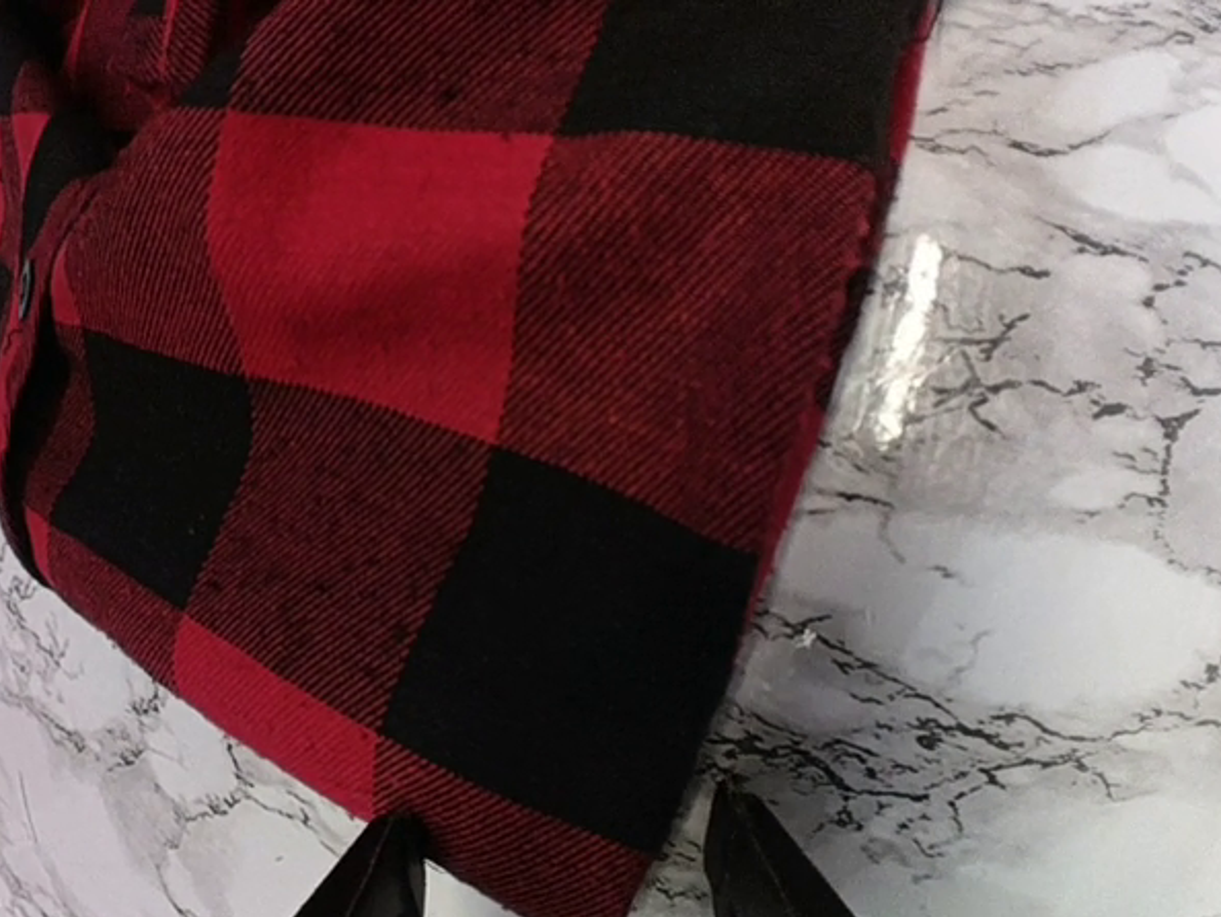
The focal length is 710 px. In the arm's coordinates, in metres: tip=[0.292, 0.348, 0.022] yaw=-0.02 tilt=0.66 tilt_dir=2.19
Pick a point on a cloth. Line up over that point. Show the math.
Cloth: pixel (397, 338)
Where the gripper would land: (561, 847)
Gap right in the image: about -0.022 m
Gap up in the image: about 0.075 m
Image right, in the arm's axes = (cos(yaw), sin(yaw)) = (cos(-0.02), sin(-0.02)) = (1.000, -0.020)
Image up, in the arm's axes = (-sin(yaw), cos(yaw)) = (0.020, 1.000)
Move = gap right * image right + gap up * image up = -0.022 * (1.000, -0.020) + 0.075 * (0.020, 1.000) = (-0.020, 0.075) m
Goal = tip + move = (0.292, 0.348) + (-0.020, 0.075) = (0.272, 0.423) m
Distance to move = sqrt((-0.020)^2 + 0.075^2) = 0.078 m
Lined up before moving (within 0.02 m)? 0.078 >= 0.02, so no
